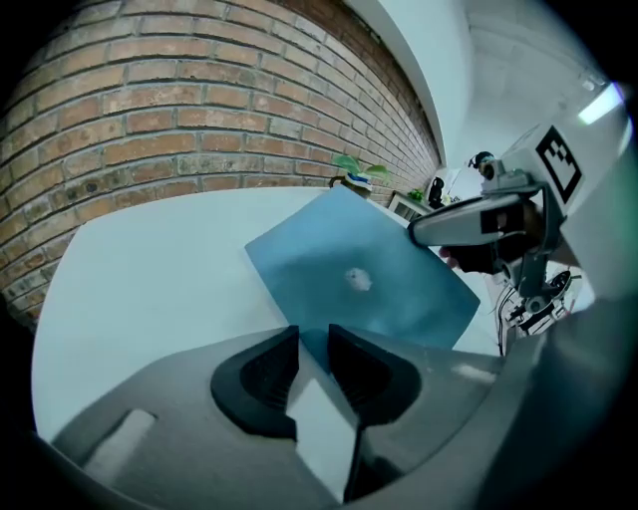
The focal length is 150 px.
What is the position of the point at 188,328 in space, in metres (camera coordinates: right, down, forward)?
(-0.098, 0.060, 0.090)

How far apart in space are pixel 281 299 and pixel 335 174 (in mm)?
676

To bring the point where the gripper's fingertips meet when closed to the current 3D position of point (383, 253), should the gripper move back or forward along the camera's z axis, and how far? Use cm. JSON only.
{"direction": "forward", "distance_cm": 2.5}

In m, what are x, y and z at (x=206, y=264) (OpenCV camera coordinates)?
(-0.115, 0.014, 0.141)

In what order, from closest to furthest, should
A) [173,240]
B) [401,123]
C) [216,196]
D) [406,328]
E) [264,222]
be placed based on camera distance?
[406,328] → [173,240] → [264,222] → [216,196] → [401,123]

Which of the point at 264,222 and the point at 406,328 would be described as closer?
the point at 406,328

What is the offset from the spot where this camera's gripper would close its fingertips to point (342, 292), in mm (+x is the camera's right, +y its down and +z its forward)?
(16, -18, 16)

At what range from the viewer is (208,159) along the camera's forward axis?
0.311 m

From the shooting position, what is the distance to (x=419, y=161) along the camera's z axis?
127.0cm

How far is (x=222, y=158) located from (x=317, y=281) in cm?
42.6

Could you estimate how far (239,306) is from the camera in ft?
0.392

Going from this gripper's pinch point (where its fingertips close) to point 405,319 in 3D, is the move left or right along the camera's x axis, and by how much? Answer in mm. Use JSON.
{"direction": "right", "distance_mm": 72}

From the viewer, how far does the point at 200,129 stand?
9.89 inches

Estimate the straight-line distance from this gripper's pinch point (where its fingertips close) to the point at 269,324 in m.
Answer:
0.045

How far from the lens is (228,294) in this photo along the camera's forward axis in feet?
0.409

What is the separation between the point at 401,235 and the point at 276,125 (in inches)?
18.50

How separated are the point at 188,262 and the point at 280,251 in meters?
0.103

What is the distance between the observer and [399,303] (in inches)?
4.41

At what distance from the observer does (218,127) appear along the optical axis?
0.277m

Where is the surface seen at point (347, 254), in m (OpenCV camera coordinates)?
(0.030, 0.003, 0.137)

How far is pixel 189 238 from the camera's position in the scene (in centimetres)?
16.0

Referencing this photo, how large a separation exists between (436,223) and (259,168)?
48.1 centimetres

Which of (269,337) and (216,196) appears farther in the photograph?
(216,196)

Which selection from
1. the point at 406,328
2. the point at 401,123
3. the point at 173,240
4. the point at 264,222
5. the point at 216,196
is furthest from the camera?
the point at 401,123

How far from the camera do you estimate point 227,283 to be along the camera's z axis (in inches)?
5.22

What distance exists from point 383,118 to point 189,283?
1.001m
